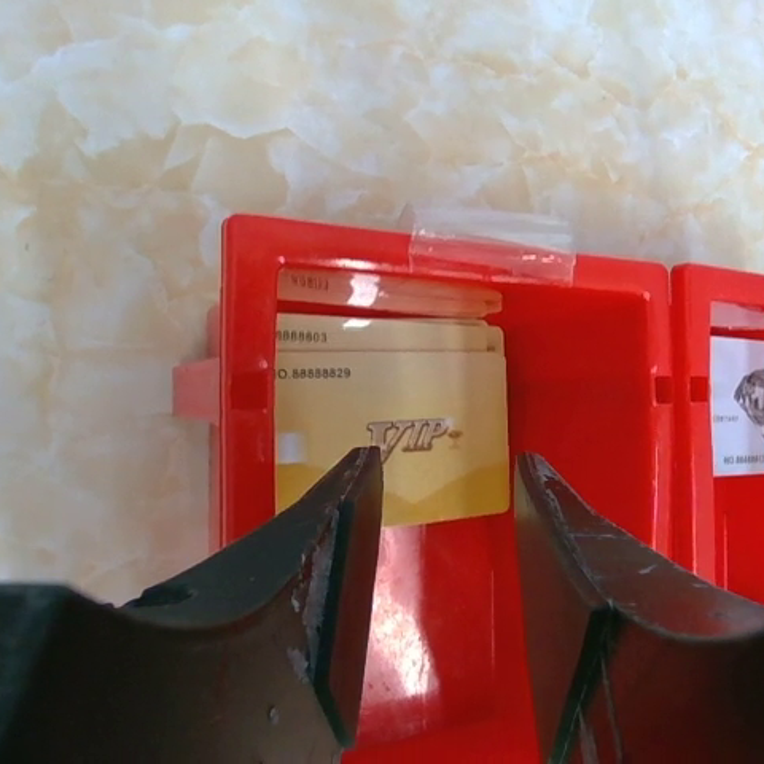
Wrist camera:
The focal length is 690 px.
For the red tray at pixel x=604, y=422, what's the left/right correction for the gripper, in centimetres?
4.7 cm right, more or less.
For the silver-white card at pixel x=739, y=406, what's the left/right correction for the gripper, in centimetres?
11.8 cm right, more or less.
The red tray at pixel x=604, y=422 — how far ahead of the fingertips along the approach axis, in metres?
It's 0.038 m.
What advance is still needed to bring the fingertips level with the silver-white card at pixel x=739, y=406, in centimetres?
8.7 cm more.
